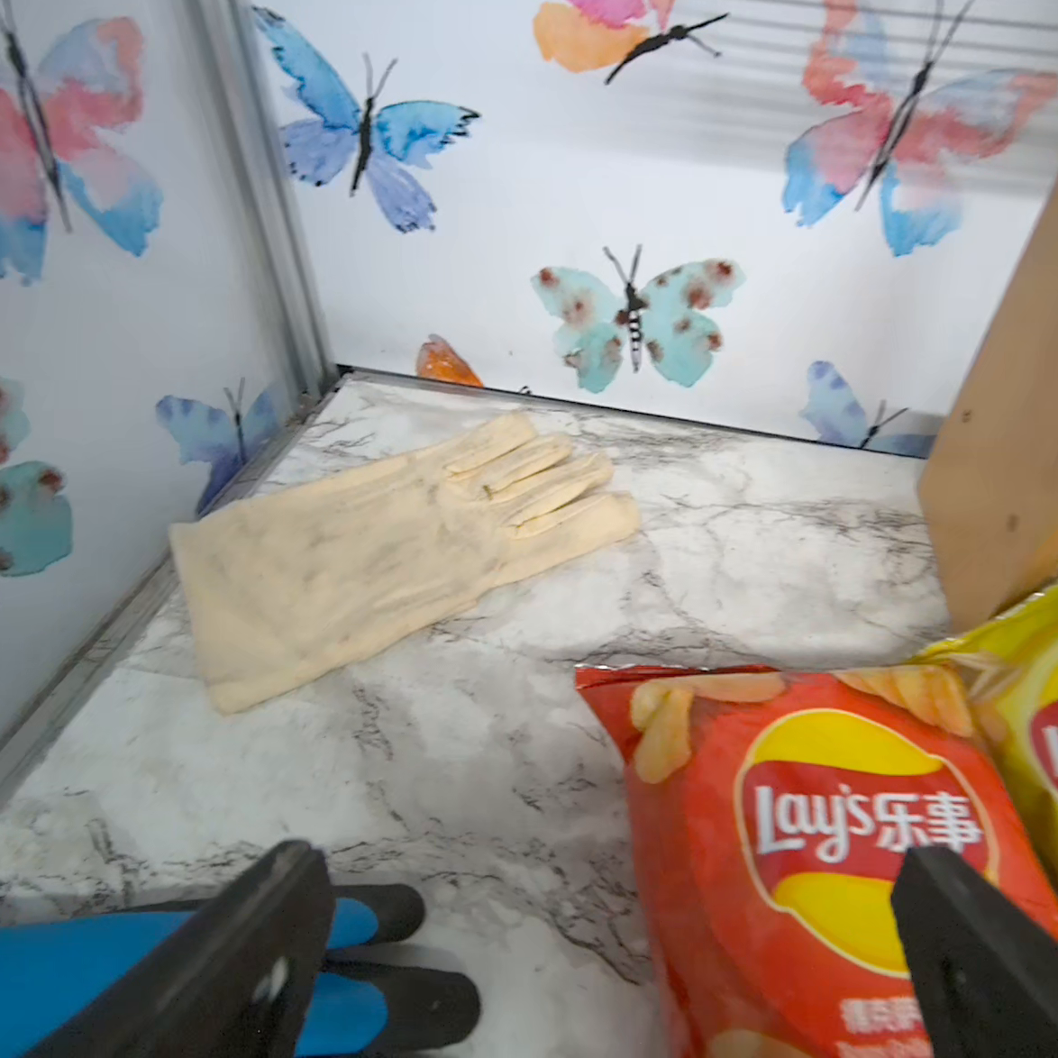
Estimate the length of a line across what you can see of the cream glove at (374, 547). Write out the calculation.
Real size ~ 24.1 cm
Opposite edges: (192, 624), (599, 453)
Size in the image = sqrt((599 - 192)**2 + (624 - 453)**2) = 441 px
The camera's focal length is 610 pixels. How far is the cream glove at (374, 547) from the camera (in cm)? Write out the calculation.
Distance from the camera = focal length * real size / size in the image = 610 * 24.1 / 441 = 33.3 cm
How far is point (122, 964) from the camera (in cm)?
18.5
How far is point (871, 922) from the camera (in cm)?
16.6
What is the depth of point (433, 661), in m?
0.297
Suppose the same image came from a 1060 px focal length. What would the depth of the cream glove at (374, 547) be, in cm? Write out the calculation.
Distance from the camera = focal length * real size / size in the image = 1060 * 24.1 / 441 = 57.9 cm
